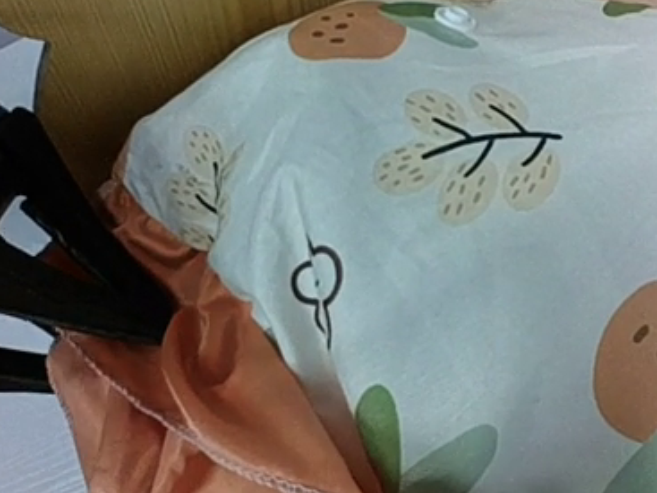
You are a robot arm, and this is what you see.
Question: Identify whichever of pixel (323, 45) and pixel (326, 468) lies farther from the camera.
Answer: Pixel (323, 45)

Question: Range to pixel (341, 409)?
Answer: 136 millimetres

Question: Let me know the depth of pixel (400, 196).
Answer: 149 millimetres

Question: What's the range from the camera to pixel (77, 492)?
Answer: 292 millimetres

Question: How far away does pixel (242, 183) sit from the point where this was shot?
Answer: 157 millimetres

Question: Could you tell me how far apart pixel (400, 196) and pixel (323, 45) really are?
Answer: 52 millimetres

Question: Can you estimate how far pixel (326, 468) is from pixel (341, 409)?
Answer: 16 millimetres

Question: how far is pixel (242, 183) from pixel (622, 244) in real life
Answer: 98 millimetres

